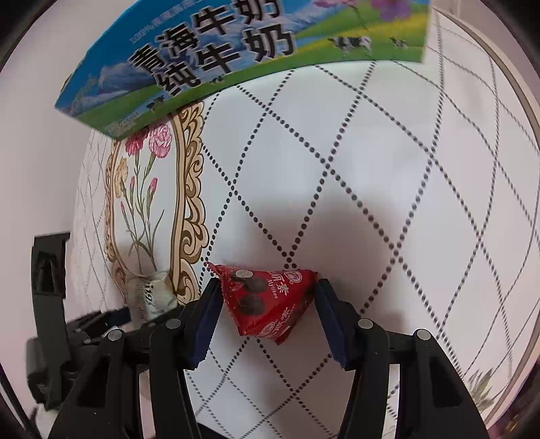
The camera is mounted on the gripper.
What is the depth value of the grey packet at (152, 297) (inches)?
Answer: About 5.4in from the camera.
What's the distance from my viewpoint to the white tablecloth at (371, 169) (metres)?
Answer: About 0.097m.
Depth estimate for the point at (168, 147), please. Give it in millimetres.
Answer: About 163mm from the camera.
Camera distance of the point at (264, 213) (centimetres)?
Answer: The camera is 12.1cm from the point at (264, 213).
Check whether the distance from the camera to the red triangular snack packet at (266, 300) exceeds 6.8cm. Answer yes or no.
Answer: yes
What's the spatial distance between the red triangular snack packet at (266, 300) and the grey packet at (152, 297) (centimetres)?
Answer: About 10.1cm.
